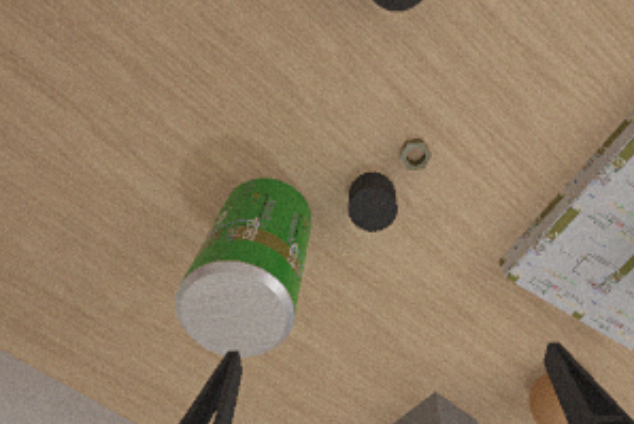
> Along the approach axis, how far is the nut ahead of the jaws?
approximately 9.4 in
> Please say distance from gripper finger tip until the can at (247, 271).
approximately 6.1 in
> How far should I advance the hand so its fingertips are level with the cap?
approximately 8.5 in
